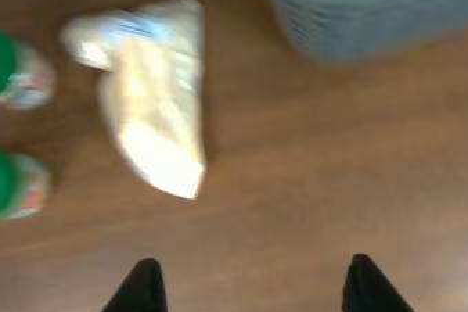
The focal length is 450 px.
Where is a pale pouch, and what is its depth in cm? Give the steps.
Location: (143, 45)
Opposite edges: (132, 12), (134, 170)
Size in the image = √((134 − 132)² + (170 − 12)²) = 158 px
True size ≈ 15.7 cm
Depth = focal length × true size ÷ size in the image = 450 × 15.7 ÷ 158 = 44.7 cm
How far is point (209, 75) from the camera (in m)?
0.49
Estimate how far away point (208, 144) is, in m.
0.47
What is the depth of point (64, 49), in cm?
49.8
